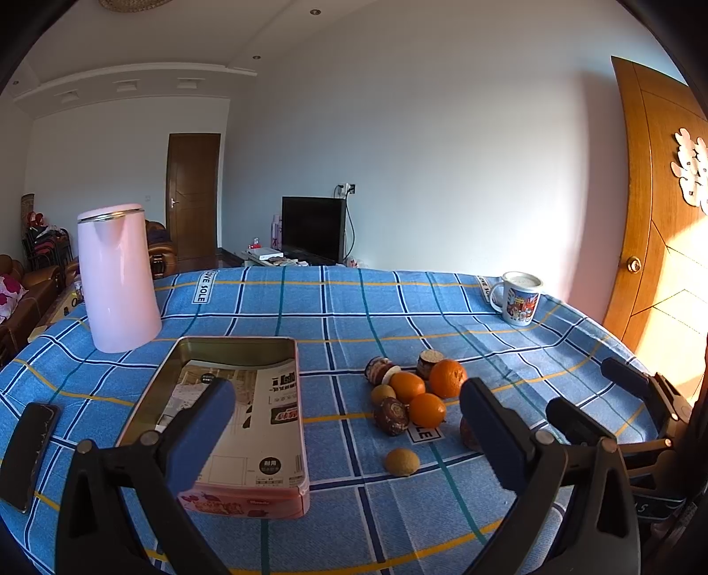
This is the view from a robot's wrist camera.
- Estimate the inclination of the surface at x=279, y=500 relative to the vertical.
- about 5°
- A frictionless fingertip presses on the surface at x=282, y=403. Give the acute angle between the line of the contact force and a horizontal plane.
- about 81°
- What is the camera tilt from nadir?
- about 71°
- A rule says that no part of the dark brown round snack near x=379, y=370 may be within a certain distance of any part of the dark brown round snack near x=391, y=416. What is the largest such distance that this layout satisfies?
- about 4.0 cm
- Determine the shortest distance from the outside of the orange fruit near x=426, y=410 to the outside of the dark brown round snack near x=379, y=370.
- about 4.5 cm
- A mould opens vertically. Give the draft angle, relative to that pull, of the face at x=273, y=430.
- about 86°
